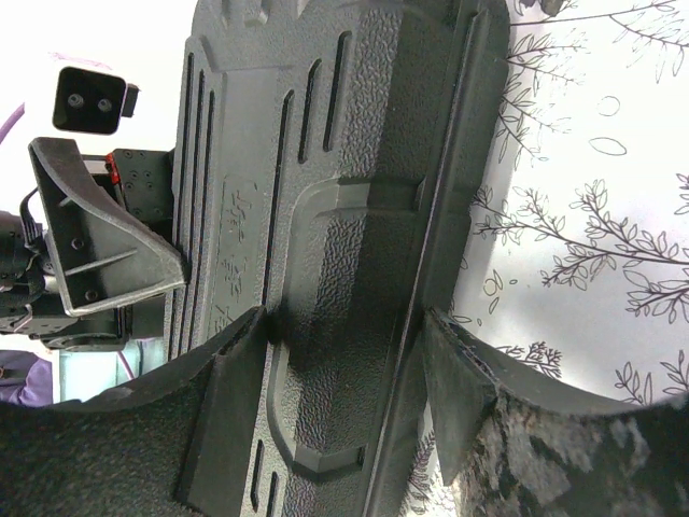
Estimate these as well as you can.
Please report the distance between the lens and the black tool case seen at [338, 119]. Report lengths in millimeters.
115
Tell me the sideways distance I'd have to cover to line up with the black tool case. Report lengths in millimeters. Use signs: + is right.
-2
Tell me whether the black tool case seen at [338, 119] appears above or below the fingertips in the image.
above
